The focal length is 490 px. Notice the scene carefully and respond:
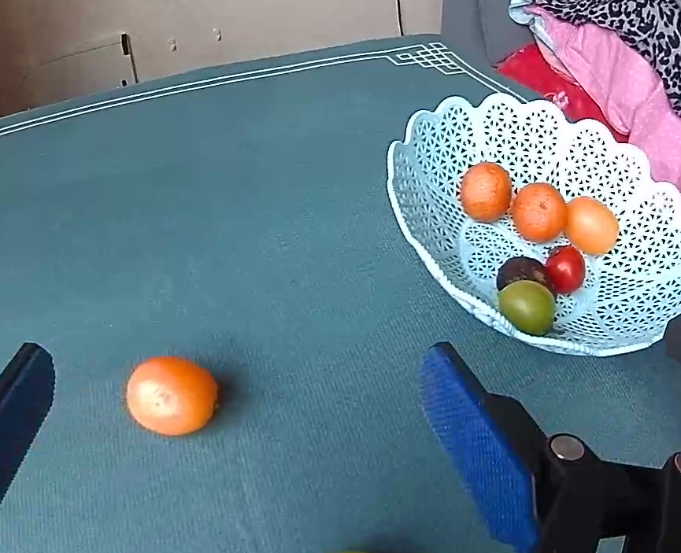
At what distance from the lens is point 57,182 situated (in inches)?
12.77

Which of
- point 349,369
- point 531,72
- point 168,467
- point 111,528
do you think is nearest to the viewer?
point 111,528

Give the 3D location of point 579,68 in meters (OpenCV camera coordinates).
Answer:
(0.741, -0.568, 1.217)

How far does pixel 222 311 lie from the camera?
0.873 ft

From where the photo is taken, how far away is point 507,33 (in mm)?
1405

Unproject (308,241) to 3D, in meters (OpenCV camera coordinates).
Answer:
(-0.020, -0.022, 0.308)

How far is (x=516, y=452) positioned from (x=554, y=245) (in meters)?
0.265

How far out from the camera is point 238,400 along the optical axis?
0.763ft

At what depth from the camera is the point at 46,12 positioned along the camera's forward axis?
3.198 ft

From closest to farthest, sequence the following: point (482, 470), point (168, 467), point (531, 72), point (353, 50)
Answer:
point (482, 470)
point (168, 467)
point (353, 50)
point (531, 72)

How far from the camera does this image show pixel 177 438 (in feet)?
0.704

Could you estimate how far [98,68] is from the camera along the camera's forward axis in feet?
3.795

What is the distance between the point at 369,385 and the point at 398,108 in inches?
10.88

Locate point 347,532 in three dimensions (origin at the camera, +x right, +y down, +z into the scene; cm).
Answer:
(0.9, 11.4, 19.7)

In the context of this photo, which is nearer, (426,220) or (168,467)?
(168,467)

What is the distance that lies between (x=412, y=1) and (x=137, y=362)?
5.419 feet

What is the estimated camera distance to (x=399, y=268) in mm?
300

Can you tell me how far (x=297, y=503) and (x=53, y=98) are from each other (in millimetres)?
1375

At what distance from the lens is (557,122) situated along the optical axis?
333mm

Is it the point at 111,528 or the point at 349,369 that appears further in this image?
the point at 349,369

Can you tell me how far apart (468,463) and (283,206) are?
0.259 m

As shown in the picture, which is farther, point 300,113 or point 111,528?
point 300,113

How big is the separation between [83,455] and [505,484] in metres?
0.199
